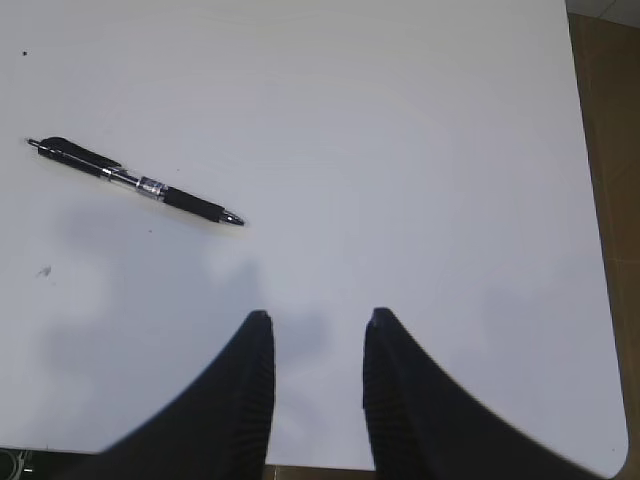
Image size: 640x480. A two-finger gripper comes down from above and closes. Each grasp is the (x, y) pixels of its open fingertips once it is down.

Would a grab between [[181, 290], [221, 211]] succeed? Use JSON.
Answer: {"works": false, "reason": "off_balance"}

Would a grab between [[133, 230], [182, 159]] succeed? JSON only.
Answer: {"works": true}

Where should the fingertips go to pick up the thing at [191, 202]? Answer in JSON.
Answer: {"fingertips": [[127, 207], [151, 164]]}

